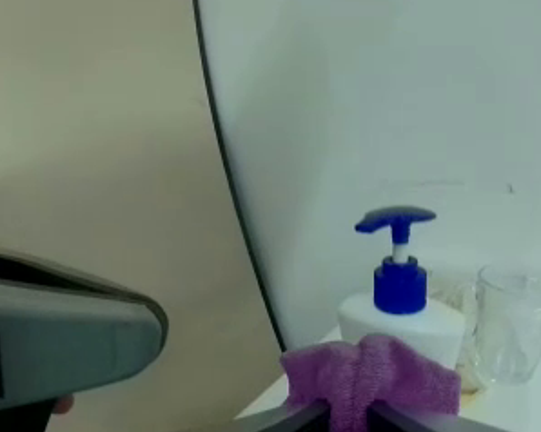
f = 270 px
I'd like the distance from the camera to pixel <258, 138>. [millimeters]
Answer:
Roughly 569mm from the viewpoint.
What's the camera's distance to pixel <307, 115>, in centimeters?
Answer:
I'd say 48.0cm.
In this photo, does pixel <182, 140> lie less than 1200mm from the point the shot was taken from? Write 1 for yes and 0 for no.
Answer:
1
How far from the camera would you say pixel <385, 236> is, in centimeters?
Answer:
It's roughly 40.4cm from the lens.
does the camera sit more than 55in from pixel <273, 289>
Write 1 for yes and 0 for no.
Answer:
0
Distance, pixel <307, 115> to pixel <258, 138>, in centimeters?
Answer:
The distance is about 12.5cm.
